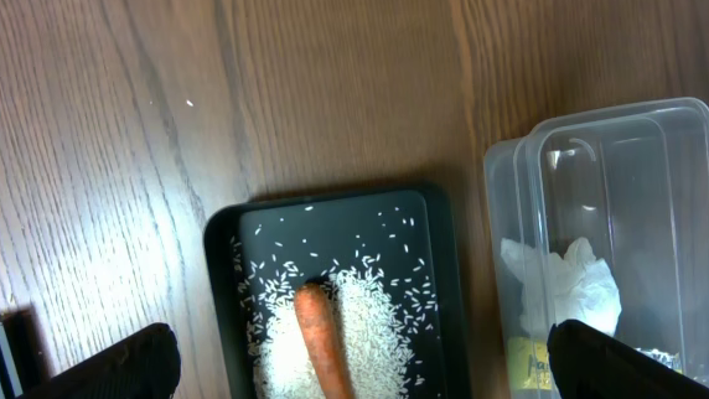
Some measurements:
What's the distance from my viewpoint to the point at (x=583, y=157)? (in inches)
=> 14.0 inches
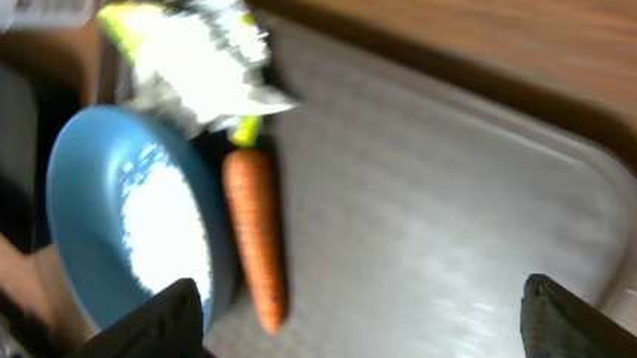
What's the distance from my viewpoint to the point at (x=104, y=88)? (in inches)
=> 16.9 inches
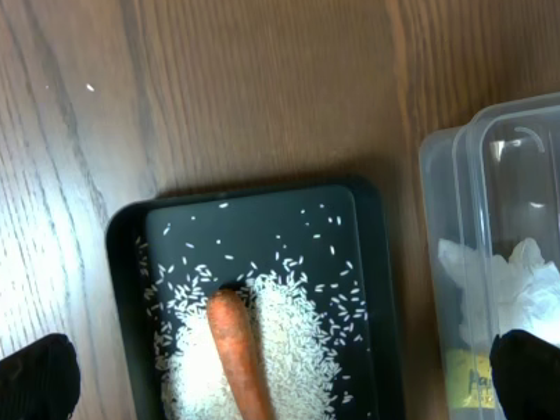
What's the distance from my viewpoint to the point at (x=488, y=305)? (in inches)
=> 12.8 inches
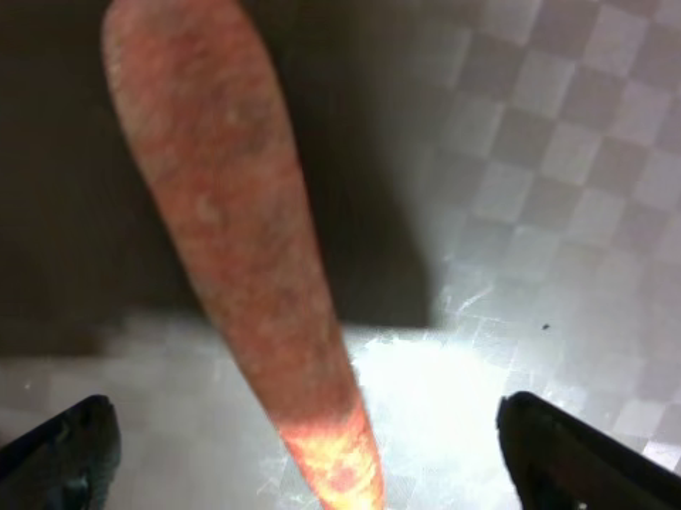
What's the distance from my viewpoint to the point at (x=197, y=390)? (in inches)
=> 4.5 inches
